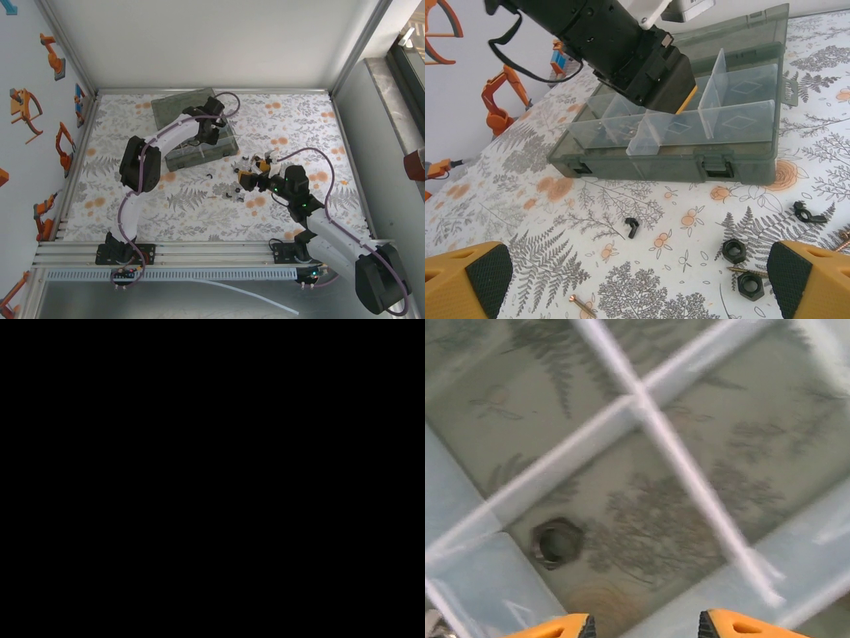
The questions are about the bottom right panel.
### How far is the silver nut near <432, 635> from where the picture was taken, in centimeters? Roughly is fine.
15 cm.

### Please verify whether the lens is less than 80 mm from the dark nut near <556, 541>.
No.

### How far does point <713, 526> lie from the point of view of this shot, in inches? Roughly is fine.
6 in.

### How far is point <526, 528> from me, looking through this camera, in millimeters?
153 mm.

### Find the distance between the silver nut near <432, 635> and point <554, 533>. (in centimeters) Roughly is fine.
6 cm.

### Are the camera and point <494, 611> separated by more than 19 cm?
No.

